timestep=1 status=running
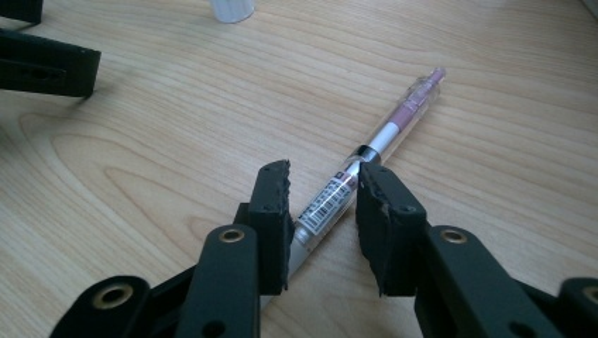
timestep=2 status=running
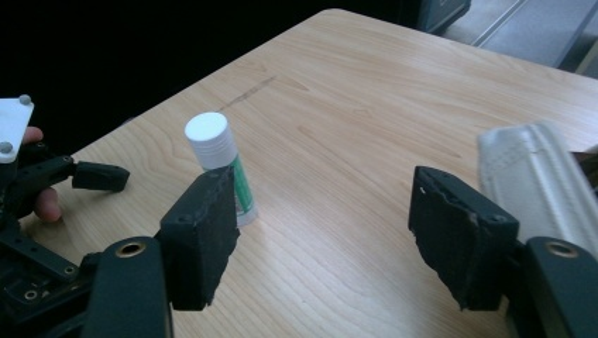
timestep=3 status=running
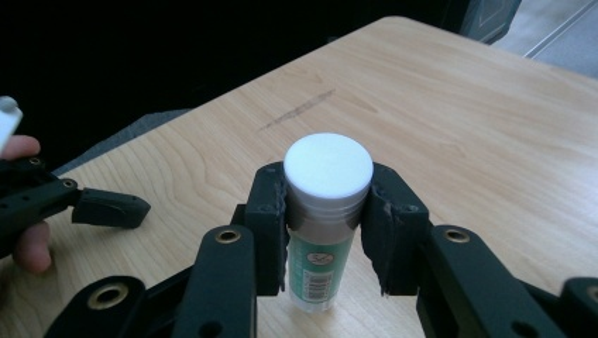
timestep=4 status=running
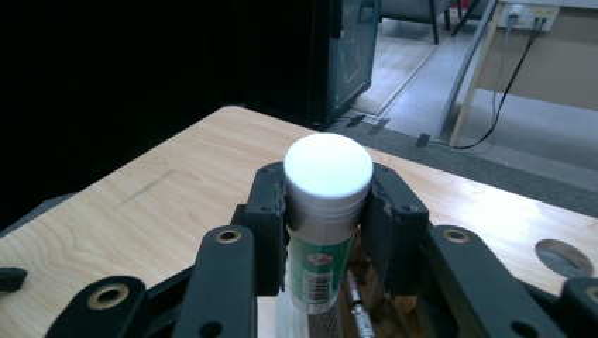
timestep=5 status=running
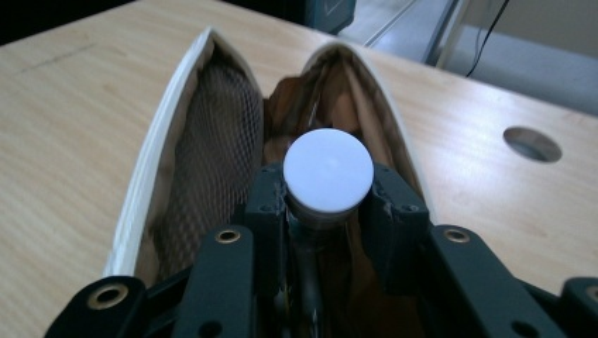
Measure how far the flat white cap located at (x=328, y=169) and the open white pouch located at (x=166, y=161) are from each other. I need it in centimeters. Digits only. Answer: 5.2
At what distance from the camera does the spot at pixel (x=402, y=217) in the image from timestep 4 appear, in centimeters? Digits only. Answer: 7.3
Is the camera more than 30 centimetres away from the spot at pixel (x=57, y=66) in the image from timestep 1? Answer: no
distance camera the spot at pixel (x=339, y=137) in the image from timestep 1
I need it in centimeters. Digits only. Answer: 13.3
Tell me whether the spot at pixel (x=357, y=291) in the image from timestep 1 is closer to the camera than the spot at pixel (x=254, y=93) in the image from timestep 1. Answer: yes
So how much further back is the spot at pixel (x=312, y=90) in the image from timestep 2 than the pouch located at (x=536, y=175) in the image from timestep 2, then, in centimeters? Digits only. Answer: 22.7
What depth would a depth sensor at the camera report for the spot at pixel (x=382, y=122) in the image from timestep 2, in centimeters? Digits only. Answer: 30.8
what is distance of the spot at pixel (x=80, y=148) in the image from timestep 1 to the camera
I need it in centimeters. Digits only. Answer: 14.2
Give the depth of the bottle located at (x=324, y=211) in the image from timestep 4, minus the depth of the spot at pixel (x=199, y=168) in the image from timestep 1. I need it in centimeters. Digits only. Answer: -4.6
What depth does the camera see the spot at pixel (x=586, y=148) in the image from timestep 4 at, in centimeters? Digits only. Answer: 147.3
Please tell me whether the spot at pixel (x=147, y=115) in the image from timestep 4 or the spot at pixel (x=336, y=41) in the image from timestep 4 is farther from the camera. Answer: spot at pixel (x=336, y=41) in the image from timestep 4
